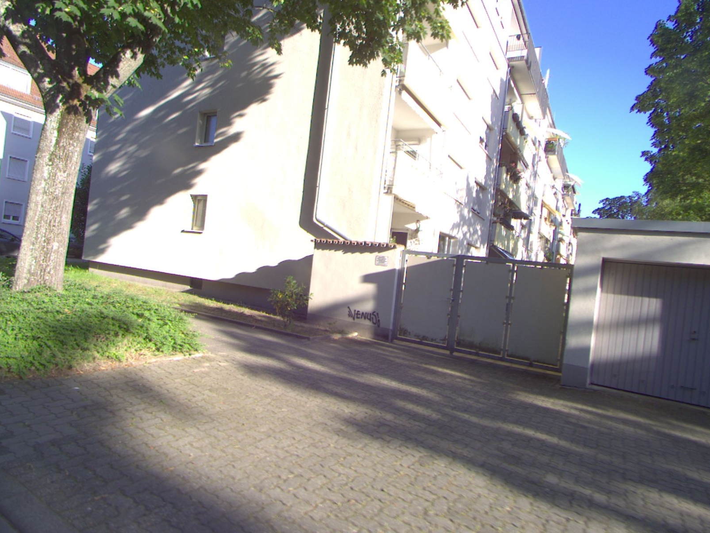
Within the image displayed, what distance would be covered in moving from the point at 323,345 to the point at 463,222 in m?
11.7

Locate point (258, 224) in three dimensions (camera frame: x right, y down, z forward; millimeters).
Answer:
(-2879, -1175, 13037)

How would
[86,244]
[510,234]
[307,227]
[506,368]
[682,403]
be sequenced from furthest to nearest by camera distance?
[510,234] → [86,244] → [307,227] → [506,368] → [682,403]

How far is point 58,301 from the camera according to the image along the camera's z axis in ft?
17.5

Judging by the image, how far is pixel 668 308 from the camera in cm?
640

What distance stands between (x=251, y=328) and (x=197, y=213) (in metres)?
7.41

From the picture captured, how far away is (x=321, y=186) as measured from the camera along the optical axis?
11810 mm

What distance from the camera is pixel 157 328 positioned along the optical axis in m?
5.48

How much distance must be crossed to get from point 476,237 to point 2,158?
3238 centimetres

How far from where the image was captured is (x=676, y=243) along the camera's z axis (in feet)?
20.3

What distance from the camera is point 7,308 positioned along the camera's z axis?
15.6ft

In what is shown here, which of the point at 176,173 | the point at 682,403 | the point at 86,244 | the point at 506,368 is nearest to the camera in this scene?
the point at 682,403

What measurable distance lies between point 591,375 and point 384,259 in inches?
173

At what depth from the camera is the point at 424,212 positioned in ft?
38.8

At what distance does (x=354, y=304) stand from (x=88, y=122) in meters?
5.82

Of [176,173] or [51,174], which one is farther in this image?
[176,173]

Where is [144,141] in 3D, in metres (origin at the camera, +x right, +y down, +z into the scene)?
(-7.60, -4.32, 15.98)

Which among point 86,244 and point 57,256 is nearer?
point 57,256

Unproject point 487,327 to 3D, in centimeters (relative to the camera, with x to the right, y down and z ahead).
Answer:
(253, 111, 829)

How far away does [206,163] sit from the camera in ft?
47.0

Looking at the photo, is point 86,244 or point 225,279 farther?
point 86,244

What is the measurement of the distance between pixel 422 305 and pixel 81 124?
6.45m

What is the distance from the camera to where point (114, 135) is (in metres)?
16.9
